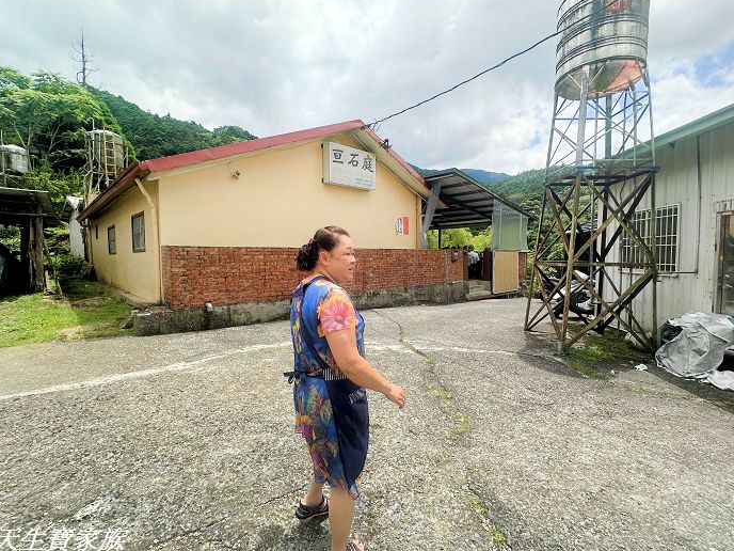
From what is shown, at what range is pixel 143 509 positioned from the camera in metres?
1.96

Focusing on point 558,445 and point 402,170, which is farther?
point 402,170

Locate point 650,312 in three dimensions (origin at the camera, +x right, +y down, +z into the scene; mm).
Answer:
(5056, 655, 5989)

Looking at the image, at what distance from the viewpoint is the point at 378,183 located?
34.1 ft

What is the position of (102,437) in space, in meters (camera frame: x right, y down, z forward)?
(-2.04, 1.25, 2.71)

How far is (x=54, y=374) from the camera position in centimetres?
398

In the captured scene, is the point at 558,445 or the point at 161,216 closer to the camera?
the point at 558,445

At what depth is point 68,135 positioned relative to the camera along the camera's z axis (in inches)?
992

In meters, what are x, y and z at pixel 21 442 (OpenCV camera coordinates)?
(-2.57, 1.24, 2.63)

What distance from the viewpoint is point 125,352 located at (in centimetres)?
481

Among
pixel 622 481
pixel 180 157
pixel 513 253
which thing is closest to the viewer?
pixel 622 481

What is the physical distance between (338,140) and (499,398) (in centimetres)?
807

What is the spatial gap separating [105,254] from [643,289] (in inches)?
560

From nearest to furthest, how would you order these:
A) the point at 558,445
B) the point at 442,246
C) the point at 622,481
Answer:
the point at 622,481
the point at 558,445
the point at 442,246

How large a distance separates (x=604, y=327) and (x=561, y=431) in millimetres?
4685

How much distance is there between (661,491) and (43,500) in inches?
147

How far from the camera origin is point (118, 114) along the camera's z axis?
33456 millimetres

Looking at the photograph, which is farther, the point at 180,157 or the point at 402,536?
the point at 180,157

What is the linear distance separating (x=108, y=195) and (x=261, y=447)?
8393mm

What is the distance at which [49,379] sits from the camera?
382cm

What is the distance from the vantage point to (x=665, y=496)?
6.91 ft

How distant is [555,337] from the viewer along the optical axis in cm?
605

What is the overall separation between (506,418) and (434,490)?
130cm
